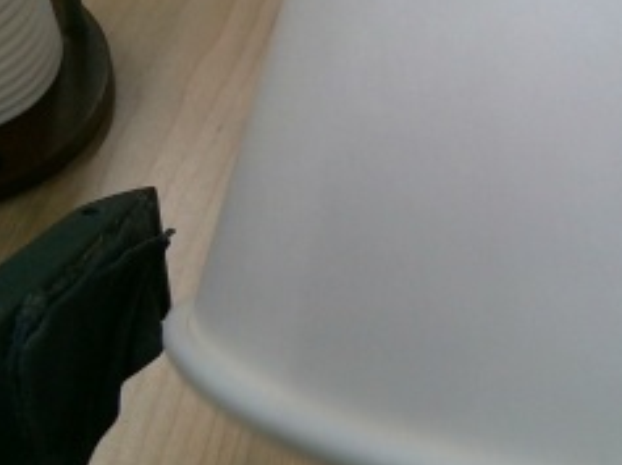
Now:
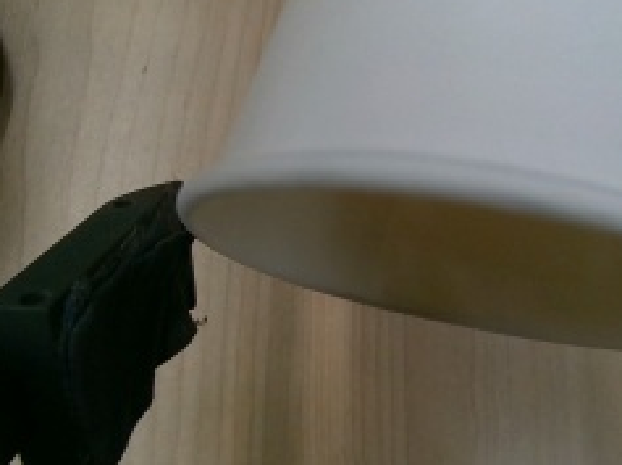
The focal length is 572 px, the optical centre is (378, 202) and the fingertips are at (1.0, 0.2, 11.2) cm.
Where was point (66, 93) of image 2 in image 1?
[152, 133]
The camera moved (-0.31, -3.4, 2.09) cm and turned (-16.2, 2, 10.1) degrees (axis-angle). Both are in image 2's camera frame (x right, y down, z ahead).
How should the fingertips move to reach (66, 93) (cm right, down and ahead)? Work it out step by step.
In image 1: (152, 133)
Lens distortion: small
With the camera's turn undone = (152, 133) rotated by (16.2, -2, -10.1) degrees = (88, 5)
Parallax in y = 5 - 93 = -88 px
Pixels from centre = 5 - 202 = -197 px
Depth = (focal length × move down - pixels from centre × move ahead) / parallax = (572 × (-3.4) - (-197) × 2.09) / (-88) = (-1944.8 - (-411.73)) / (-88) = -1533.07 / (-88) = 17.4 cm
Right of the camera = (x - centre x) × depth / focal length = (66 - 378) × 17.4 / 572 = -9.5 cm
Down from the camera = (y - centre y) × depth / focal length = (93 - 202) × 17.4 / 572 = -3.3 cm
From the fingertips = (right, down, depth) - fingertips = (-9.5, -3.3, 17.4) - (1.0, 0.2, 11.2) = (-10.5, -3.5, 6.2) cm
Between the fingers? no
